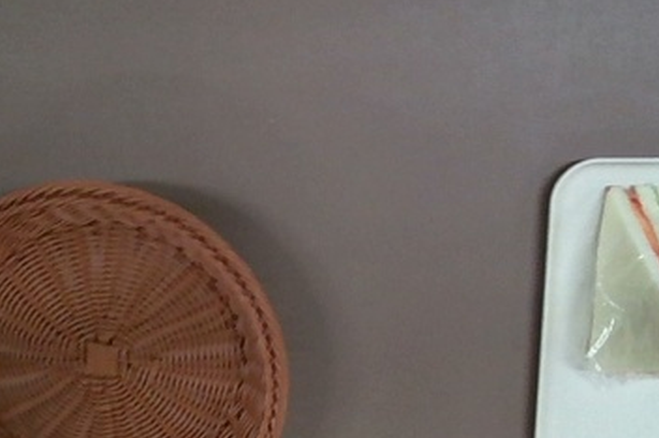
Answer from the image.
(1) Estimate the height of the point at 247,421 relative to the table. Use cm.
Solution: about 3.5 cm
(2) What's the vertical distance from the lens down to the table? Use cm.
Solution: about 55.4 cm
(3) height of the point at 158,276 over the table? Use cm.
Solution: about 1.7 cm
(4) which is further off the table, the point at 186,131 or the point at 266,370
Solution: the point at 266,370
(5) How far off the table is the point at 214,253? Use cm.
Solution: about 5.6 cm
